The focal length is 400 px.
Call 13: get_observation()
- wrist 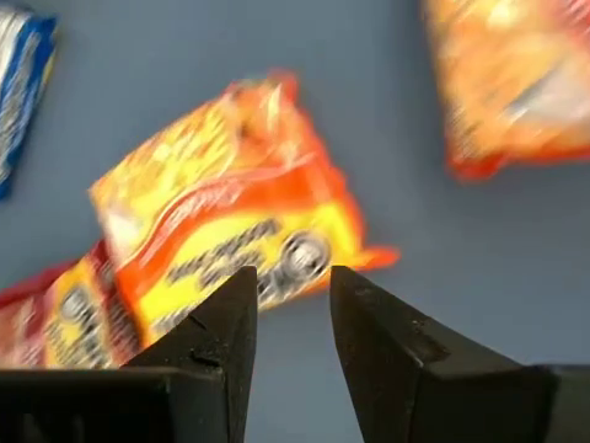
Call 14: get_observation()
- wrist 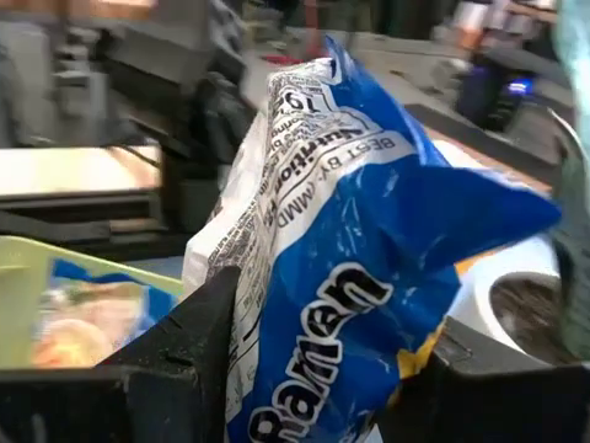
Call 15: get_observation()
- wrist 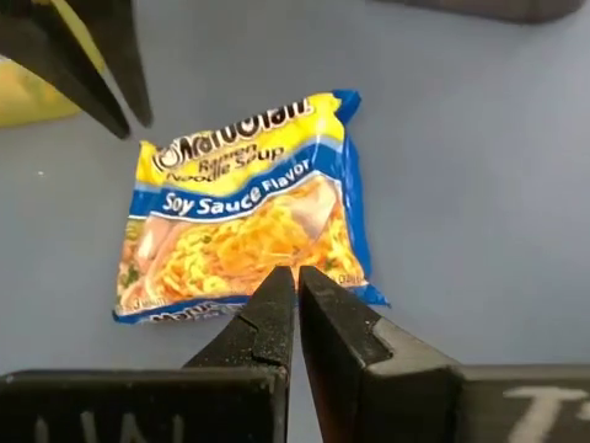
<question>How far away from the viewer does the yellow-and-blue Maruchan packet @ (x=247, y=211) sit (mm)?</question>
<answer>187mm</answer>
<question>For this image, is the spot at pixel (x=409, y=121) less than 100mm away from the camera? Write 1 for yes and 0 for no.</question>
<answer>0</answer>
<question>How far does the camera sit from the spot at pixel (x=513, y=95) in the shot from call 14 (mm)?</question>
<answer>3085mm</answer>
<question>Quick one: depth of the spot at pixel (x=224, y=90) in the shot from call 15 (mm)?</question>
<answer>281mm</answer>
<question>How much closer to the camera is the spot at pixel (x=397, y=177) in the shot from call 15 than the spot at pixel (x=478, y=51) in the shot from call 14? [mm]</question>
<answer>3172mm</answer>
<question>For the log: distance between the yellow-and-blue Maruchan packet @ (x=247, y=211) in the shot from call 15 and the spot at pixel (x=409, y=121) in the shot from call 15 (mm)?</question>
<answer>105mm</answer>
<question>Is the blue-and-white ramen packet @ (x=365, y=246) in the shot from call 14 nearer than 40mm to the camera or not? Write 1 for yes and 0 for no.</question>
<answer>0</answer>
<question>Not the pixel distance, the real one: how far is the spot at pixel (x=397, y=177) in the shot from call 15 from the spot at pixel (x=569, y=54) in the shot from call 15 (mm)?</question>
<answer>106mm</answer>
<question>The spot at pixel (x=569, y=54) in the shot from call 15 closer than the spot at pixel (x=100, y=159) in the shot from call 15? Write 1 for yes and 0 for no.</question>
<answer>1</answer>
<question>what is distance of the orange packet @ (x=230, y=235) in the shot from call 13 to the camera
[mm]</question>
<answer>192mm</answer>
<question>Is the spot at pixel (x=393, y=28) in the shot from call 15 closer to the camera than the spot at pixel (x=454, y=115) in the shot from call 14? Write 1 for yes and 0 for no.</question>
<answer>1</answer>
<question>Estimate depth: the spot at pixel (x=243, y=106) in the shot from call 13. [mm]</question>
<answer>191mm</answer>
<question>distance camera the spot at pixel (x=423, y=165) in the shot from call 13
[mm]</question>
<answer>193mm</answer>
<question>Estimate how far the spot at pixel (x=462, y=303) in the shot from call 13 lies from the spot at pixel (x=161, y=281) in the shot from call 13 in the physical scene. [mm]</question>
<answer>145mm</answer>
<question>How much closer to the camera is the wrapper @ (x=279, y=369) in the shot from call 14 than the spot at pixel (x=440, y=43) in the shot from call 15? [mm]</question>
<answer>173mm</answer>
